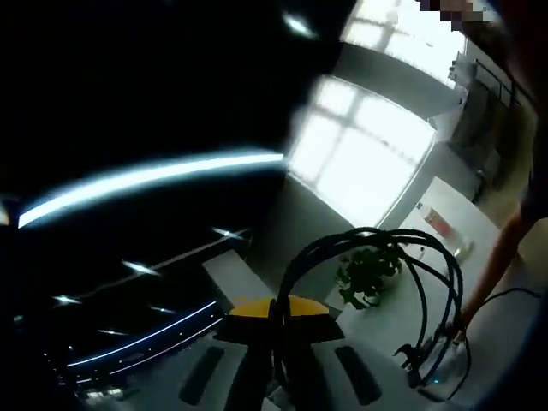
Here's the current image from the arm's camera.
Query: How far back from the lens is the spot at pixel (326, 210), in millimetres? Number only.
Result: 2723
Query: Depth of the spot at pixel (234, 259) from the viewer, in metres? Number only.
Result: 3.188
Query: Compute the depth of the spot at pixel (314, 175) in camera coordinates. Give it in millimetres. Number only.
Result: 2721
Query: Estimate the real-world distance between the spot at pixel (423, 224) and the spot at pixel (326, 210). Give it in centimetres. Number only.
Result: 214.2
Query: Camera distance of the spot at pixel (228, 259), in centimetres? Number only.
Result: 314.5
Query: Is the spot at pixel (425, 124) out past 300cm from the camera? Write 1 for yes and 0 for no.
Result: 0
